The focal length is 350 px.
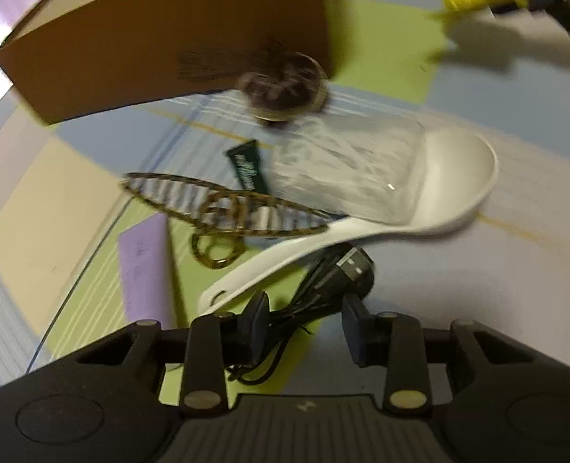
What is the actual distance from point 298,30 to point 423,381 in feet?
0.758

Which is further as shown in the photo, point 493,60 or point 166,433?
point 493,60

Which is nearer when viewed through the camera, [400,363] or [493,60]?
[400,363]

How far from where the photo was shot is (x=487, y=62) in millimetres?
233

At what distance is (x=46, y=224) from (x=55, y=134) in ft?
0.399

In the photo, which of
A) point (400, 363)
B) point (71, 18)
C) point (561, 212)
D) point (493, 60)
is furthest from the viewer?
point (493, 60)

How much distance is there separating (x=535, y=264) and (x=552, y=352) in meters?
0.051

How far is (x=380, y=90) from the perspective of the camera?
24.1cm

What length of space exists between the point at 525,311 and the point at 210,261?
0.183 m

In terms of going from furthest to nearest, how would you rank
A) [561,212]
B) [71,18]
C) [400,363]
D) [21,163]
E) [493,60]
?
[21,163] > [493,60] > [71,18] > [561,212] > [400,363]

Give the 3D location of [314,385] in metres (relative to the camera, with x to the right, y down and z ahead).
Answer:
(0.014, 0.078, 0.165)

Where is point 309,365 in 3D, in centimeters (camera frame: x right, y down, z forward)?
(1.2, 6.9, 17.0)

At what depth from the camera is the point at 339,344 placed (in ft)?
0.562

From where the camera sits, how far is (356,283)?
0.171 metres

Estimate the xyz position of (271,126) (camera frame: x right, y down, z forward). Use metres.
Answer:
(-0.010, -0.076, 0.249)

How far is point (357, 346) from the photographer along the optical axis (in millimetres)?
106

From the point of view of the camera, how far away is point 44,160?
0.302 metres

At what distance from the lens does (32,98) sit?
286 millimetres

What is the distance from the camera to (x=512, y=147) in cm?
19.4

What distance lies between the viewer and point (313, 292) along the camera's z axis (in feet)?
0.564

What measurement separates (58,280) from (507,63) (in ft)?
1.338

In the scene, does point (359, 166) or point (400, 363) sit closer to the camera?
point (400, 363)

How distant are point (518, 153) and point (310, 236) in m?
0.151
